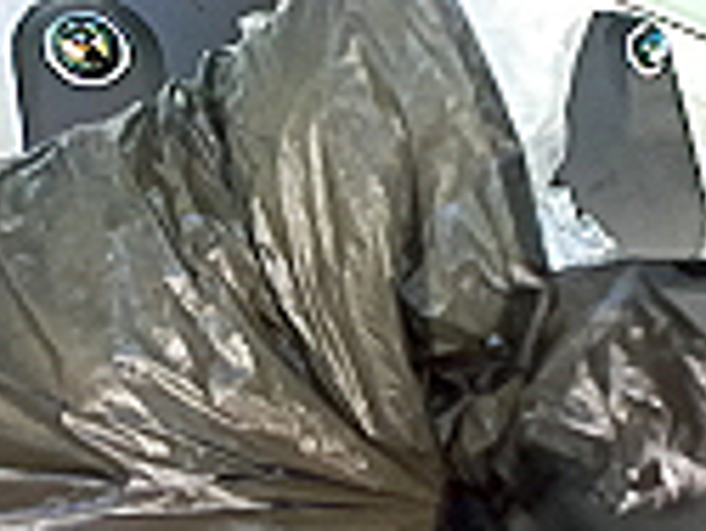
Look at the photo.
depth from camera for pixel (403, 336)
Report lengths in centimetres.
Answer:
12.4 cm.
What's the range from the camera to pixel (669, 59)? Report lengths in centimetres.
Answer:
54.1 cm.
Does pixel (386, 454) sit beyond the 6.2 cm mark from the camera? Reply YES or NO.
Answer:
YES.
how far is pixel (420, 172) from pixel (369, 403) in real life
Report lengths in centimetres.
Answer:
5.9 cm.
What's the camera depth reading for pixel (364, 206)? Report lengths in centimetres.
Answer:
12.0 cm.
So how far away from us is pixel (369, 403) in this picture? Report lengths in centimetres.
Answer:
12.8 cm.
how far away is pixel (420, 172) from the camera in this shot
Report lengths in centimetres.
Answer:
12.6 cm.
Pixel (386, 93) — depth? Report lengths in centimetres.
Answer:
13.4 cm.
